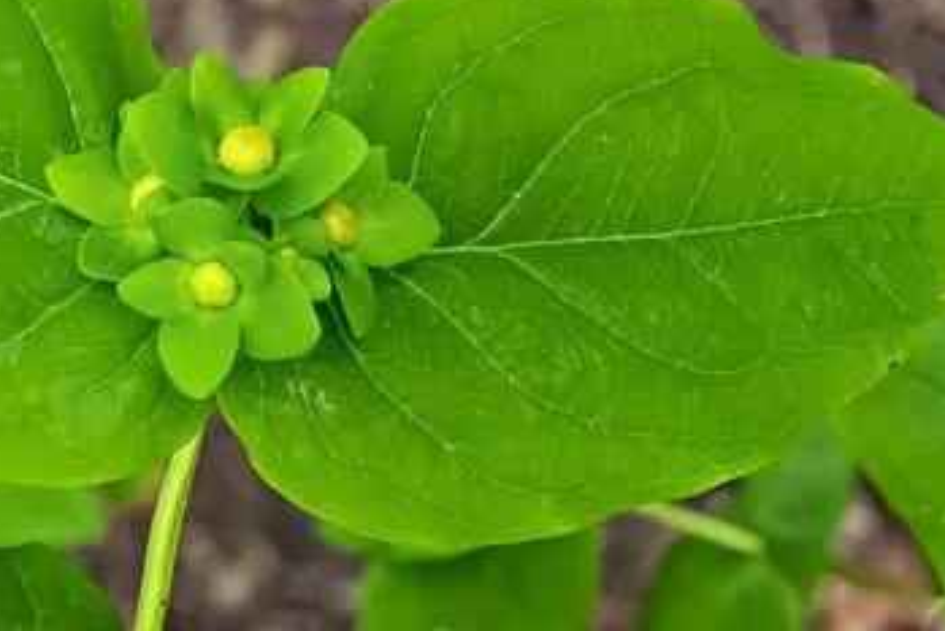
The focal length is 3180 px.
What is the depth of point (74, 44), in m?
0.294
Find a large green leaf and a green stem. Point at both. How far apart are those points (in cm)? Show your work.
Large green leaf: pixel (613, 258), depth ≈ 29.7 cm
Green stem: pixel (756, 548), depth ≈ 36.7 cm
Offset across the image ≈ 4.2 cm
Depth offset = 36.7 - 29.7 = 7.0 cm
Total distance = sqrt(offset across the image^2 + depth offset^2) = sqrt(4.2^2 + 7.0^2) = 8.2 cm
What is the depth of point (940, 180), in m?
0.295
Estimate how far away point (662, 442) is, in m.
0.294
